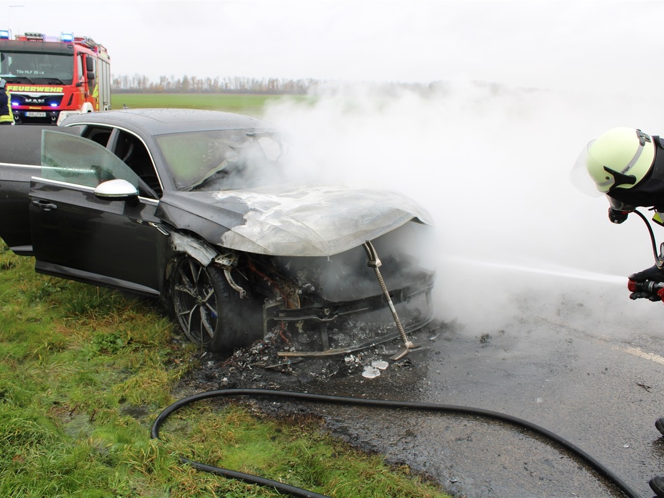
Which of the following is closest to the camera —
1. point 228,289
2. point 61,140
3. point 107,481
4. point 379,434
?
point 107,481

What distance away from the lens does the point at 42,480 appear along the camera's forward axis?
101 inches

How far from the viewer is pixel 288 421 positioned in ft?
10.7

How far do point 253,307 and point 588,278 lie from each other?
3.07 metres

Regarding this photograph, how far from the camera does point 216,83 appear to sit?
16875 millimetres

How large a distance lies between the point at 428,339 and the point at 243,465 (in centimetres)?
196

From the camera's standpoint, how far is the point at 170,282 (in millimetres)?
4220

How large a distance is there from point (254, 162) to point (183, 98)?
790 inches

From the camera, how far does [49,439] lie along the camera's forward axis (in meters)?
2.89

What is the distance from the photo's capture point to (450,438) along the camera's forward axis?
3089mm

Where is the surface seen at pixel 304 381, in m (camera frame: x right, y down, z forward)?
(-0.18, 0.89, 3.69)

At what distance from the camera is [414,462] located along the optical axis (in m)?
2.89

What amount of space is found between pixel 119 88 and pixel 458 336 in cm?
4450

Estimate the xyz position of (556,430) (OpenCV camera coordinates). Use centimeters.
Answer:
(131, 106, 316)

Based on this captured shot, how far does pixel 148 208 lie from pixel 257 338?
137cm

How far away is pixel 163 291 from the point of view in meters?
4.27

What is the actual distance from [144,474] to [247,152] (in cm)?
293

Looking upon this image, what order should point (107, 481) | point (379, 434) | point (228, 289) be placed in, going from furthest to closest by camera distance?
point (228, 289)
point (379, 434)
point (107, 481)

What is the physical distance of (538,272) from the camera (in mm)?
5276

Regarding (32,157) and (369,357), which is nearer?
(369,357)

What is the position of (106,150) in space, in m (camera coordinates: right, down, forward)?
(-1.85, -0.80, 4.50)

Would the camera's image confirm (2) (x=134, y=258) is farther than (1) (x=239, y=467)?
Yes

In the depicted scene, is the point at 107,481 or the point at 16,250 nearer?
the point at 107,481
